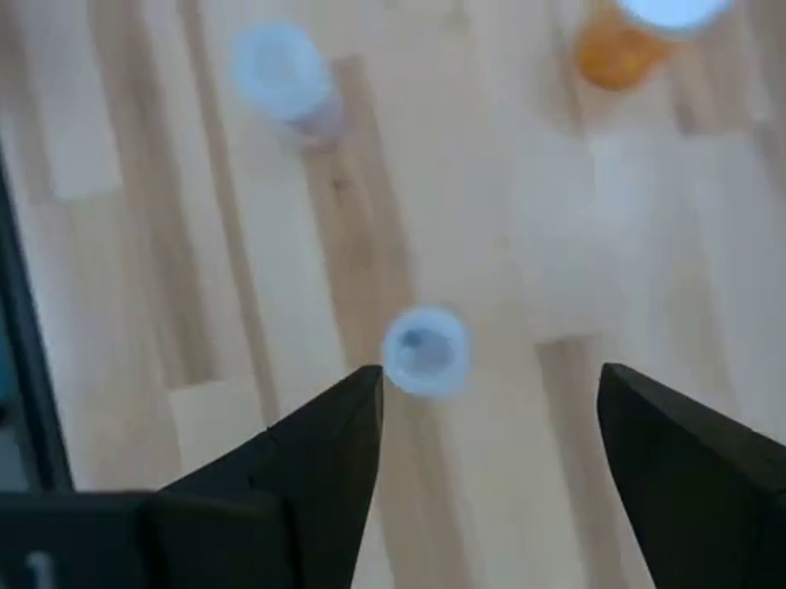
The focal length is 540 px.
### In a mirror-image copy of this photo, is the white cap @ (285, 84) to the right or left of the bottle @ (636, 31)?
right

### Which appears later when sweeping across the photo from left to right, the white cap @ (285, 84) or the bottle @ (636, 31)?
the bottle

